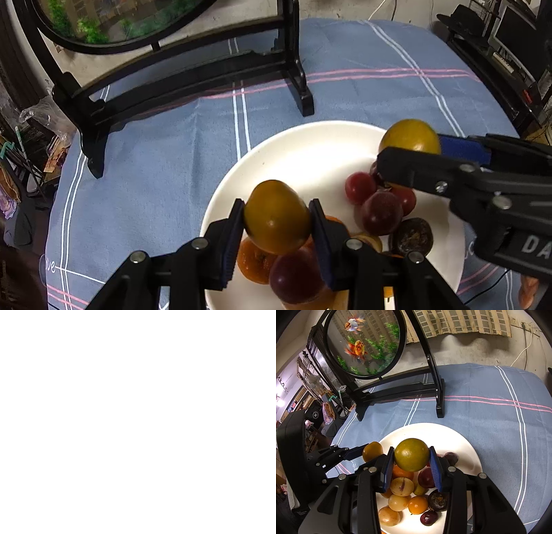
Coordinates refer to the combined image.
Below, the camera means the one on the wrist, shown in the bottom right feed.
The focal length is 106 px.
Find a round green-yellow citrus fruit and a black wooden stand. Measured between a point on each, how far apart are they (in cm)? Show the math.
Round green-yellow citrus fruit: at (411, 454), depth: about 9.9 cm
Black wooden stand: at (366, 342), depth: about 20.4 cm
Offset across the image: about 27.5 cm
Depth offset = 20.4 - 9.9 = 10.5 cm
Total distance = sqrt(offset across the image^2 + depth offset^2) = sqrt(27.5^2 + 10.5^2) = 29.4 cm
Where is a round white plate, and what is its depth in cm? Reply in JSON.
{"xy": [457, 437], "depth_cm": 18.7}
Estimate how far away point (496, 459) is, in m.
0.146
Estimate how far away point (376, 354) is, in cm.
23.5
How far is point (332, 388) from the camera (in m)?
1.377
